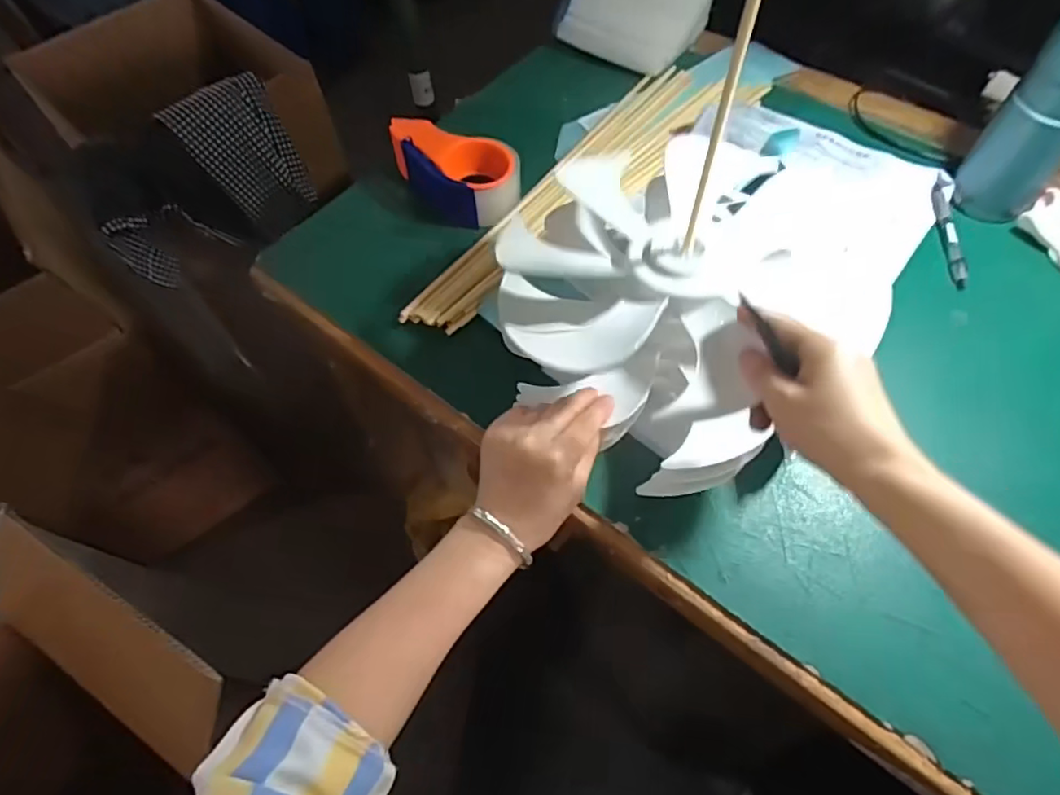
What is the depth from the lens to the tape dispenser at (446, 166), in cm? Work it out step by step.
Edge pixels: (394, 157), (521, 192)
Actual size parallel to the image plane ≈ 14.5 cm
Apparent size = √((521 - 394)² + (192 - 157)²) = 132 px
Focal length ≈ 610 px
Depth = focal length · actual size / apparent size = 610 · 14.5 / 132 = 67.0 cm
